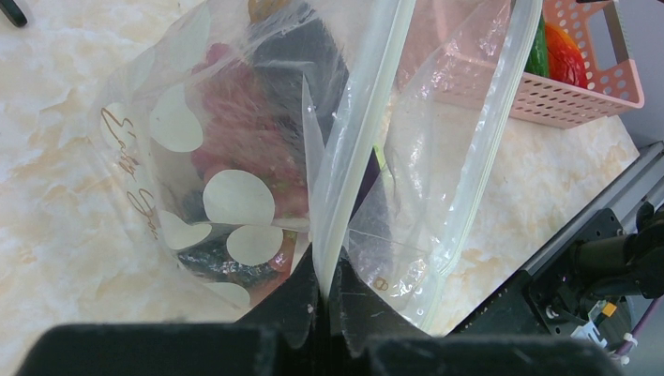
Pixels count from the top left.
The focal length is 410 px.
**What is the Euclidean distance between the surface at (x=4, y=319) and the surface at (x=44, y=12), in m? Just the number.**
0.212

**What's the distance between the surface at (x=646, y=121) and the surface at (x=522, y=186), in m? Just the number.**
0.327

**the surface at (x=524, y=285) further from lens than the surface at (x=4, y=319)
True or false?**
true

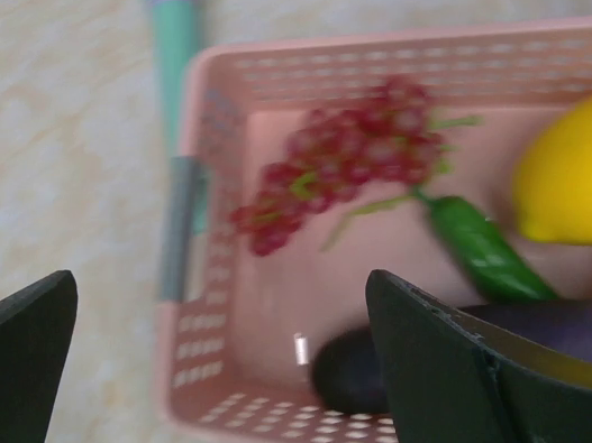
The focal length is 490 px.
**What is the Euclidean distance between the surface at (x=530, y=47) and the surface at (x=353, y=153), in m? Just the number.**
0.100

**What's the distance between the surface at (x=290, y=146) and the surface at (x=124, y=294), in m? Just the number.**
0.166

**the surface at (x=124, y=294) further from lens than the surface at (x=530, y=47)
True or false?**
true

